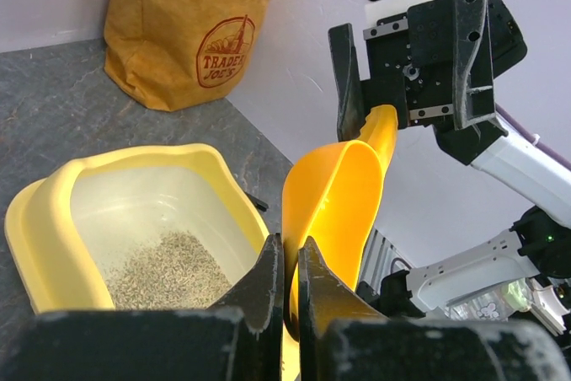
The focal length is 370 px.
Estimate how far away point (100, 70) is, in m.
0.669
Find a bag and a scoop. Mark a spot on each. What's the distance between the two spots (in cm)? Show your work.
Bag: at (180, 35), depth ≈ 62.7 cm
Scoop: at (349, 197), depth ≈ 19.9 cm
Difference in the image plane ≈ 36.1 cm
Depth difference = 62.7 − 19.9 = 42.8 cm
Total distance = √(difference in the image plane² + depth difference²) = √(36.1² + 42.8²) = 56.0 cm
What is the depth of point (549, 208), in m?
0.468
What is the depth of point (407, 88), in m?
0.329
